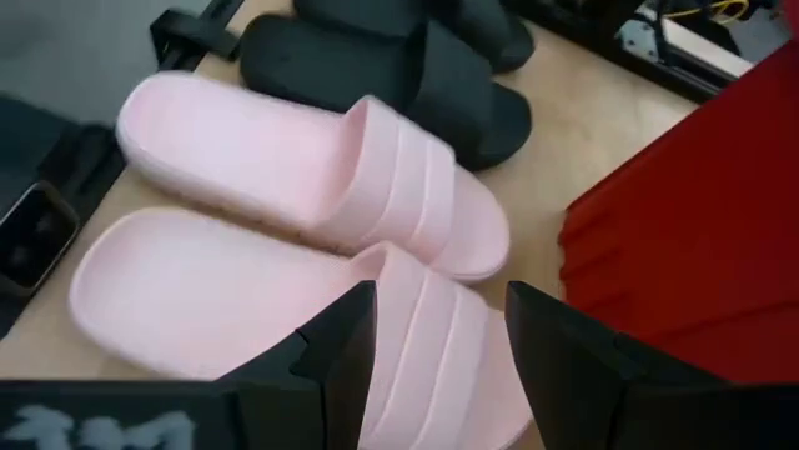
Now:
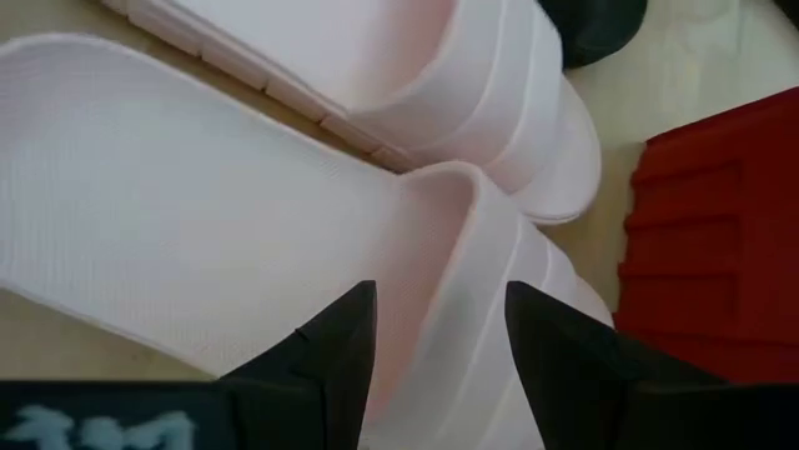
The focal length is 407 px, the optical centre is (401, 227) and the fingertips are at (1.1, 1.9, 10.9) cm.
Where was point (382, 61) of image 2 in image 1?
[329, 190]
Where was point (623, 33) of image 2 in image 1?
[519, 135]
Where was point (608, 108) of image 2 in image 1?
[525, 191]
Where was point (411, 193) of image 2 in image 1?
[360, 270]
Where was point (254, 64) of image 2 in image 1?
[252, 207]
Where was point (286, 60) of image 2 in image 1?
[271, 201]
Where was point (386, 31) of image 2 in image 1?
[330, 171]
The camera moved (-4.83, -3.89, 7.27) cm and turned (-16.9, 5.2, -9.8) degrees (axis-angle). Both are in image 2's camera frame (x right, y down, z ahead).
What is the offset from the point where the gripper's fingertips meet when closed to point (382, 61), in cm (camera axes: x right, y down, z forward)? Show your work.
Match in image 1: (329, 190)
Lens distortion: small
Without the rotation = (329, 190) rotated by (16.9, -5.2, 9.8) degrees = (302, 43)
Parallax in x = 302 - 382 = -80 px
Pixels from centre = 302 - 401 = -99 px
Depth = (focal length · move right - pixels from centre · move ahead) / parallax = (407 · (-4.83) - (-99) · 7.27) / (-80) = (-1965.81 - (-719.73)) / (-80) = -1246.08 / (-80) = 15.6 cm
Right of the camera = (x - centre x) · depth / focal length = (382 - 401) · 15.6 / 407 = -0.7 cm
Down from the camera = (y - centre y) · depth / focal length = (61 - 227) · 15.6 / 407 = -6.4 cm
Offset = (right, down, depth) - fingertips = (-0.7, -6.4, 15.6) - (1.1, 1.9, 10.9) = (-1.8, -8.3, 4.7) cm
Is that point where the fingertips would close? no
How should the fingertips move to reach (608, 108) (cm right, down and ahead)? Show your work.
Match in image 1: (525, 191)
Lens distortion: small
Without the rotation = (525, 191) rotated by (16.9, -5.2, 9.8) degrees = (507, 86)
Parallax in x = 507 - 608 = -101 px
Pixels from centre = 507 - 401 = 106 px
Depth = (focal length · move right - pixels from centre · move ahead) / parallax = (407 · (-4.83) - 106 · 7.27) / (-101) = (-1965.81 - 770.62) / (-101) = -2736.43 / (-101) = 27.1 cm
Right of the camera = (x - centre x) · depth / focal length = (608 - 401) · 27.1 / 407 = 13.8 cm
Down from the camera = (y - centre y) · depth / focal length = (108 - 227) · 27.1 / 407 = -7.9 cm
Offset = (right, down, depth) - fingertips = (13.8, -7.9, 27.1) - (1.1, 1.9, 10.9) = (12.7, -9.8, 16.2) cm
Is that point where the fingertips would close? no
